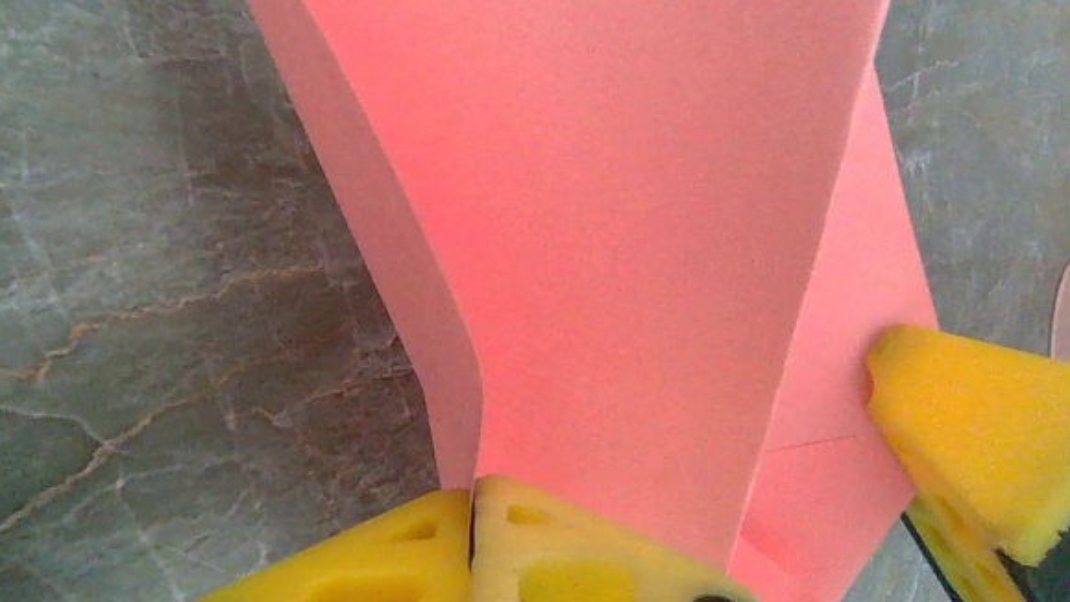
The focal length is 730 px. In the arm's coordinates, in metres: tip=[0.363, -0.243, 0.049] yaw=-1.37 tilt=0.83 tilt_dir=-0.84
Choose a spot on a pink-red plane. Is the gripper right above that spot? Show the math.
Pink-red plane: pixel (634, 211)
Spot straight below the gripper: (341, 451)
Offset right in the image ≈ 0.023 m
Offset up in the image ≈ 0.039 m
Image right, in the arm's axes = (cos(yaw), sin(yaw)) = (cos(-1.37), sin(-1.37)) = (0.199, -0.980)
Image up, in the arm's axes = (-sin(yaw), cos(yaw)) = (0.980, 0.199)
Move = offset right * image right + offset up * image up = 0.023 * (0.199, -0.980) + 0.039 * (0.980, 0.199) = (0.043, -0.015) m
New position = tip + move = (0.363, -0.243) + (0.043, -0.015) = (0.406, -0.258) m
Length of the move = sqrt(0.043^2 + (-0.015)^2) = 0.046 m
Lined up (within 0.02 m)? 0.046 >= 0.02, so no
